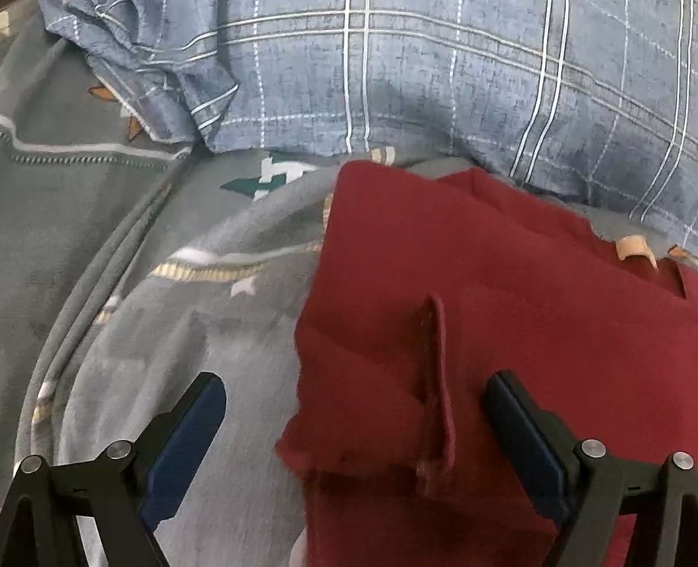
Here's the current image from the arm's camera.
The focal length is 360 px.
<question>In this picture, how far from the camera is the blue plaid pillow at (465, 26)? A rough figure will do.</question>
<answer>0.21 meters</answer>
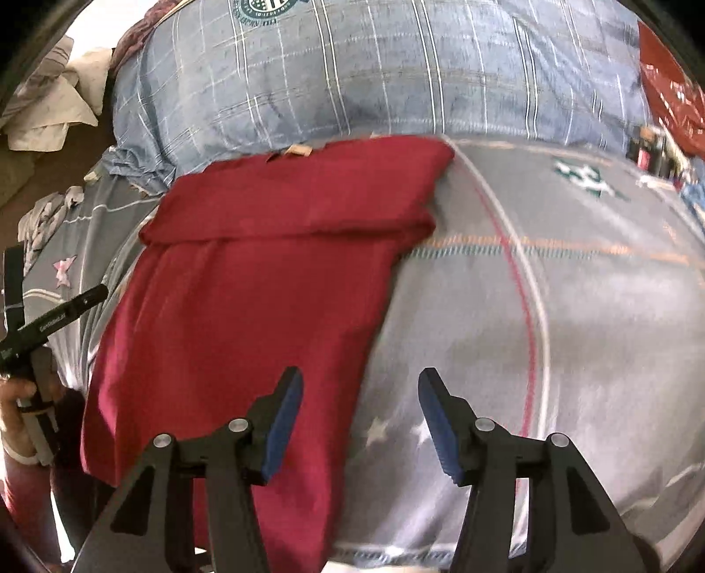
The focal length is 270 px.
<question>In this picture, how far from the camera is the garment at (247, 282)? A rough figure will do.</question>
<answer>0.20 meters</answer>
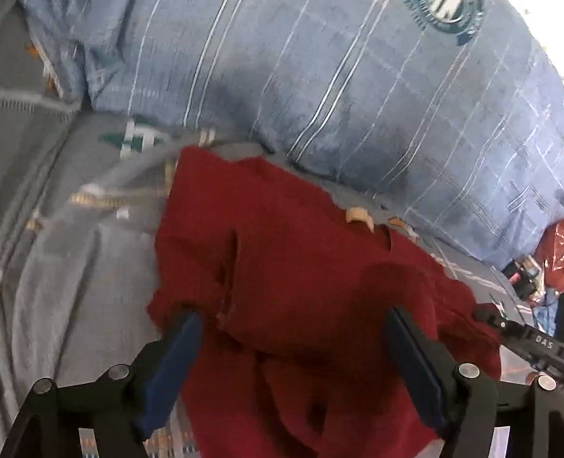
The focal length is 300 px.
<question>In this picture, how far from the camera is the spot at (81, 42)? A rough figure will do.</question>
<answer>0.25 meters</answer>
